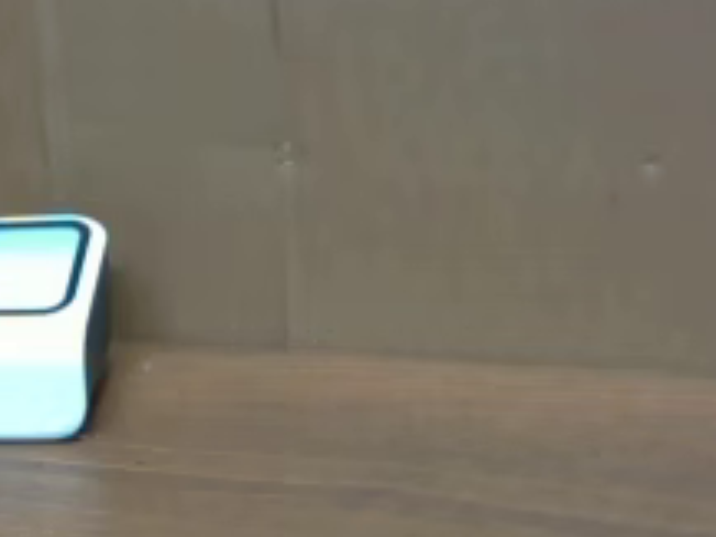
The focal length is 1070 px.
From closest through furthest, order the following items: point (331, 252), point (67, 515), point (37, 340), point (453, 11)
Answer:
point (67, 515) < point (37, 340) < point (453, 11) < point (331, 252)

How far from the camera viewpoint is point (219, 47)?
2.016ft

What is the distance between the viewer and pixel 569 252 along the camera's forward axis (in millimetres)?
618

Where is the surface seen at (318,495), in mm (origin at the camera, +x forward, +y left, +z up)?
(496, 19, -106)

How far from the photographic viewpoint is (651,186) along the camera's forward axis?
0.600 m

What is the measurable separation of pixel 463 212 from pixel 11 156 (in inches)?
11.01

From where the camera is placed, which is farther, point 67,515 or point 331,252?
point 331,252

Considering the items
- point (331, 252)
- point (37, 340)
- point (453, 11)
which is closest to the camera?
point (37, 340)

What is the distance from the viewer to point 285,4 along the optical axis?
0.600m

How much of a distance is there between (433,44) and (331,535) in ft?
0.890

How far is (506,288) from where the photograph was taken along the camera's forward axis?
0.630 meters

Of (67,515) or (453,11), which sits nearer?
(67,515)

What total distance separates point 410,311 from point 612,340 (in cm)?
11.2

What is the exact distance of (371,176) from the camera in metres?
0.623

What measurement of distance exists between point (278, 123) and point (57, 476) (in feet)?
0.783

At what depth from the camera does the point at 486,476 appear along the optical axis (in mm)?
516

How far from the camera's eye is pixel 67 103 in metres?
0.642

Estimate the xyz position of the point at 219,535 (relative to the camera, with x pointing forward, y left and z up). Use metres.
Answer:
(0.462, 0.061, -0.118)

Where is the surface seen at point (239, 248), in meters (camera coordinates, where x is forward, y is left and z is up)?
(0.652, 0.073, 0.012)

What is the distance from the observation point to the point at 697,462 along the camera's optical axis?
0.533 m

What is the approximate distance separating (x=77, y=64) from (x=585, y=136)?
289mm

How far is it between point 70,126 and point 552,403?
1.062 feet

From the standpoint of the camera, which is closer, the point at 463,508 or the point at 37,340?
the point at 463,508
